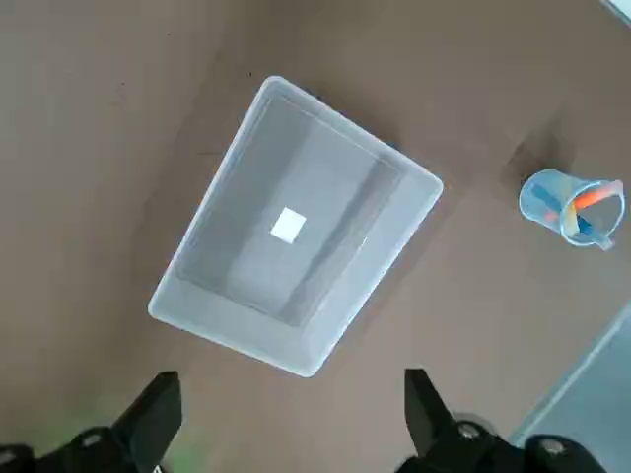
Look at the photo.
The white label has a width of 3.6 cm.
